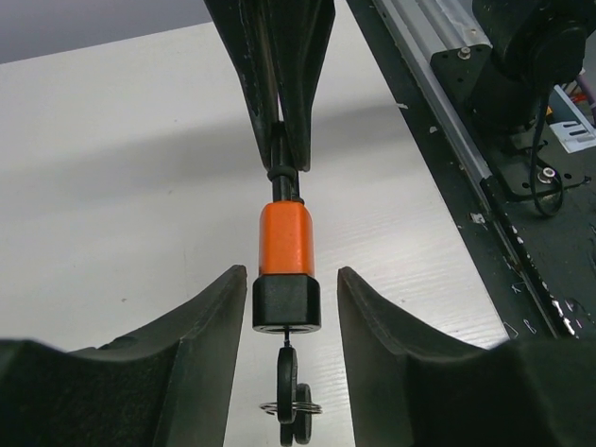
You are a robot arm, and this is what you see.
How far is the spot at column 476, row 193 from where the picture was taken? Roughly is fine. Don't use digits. Three hundred fifty-three millimetres.
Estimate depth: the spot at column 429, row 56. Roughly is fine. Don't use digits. Four hundred twenty-seven millimetres.
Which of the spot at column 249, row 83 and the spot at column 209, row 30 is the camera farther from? The spot at column 209, row 30.
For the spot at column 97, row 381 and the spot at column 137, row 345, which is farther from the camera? The spot at column 137, row 345.
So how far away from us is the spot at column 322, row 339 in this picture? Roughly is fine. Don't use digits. Two hundred eighty-one millimetres.
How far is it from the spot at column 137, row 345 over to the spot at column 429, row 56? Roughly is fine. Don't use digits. Four hundred fifty-six millimetres.
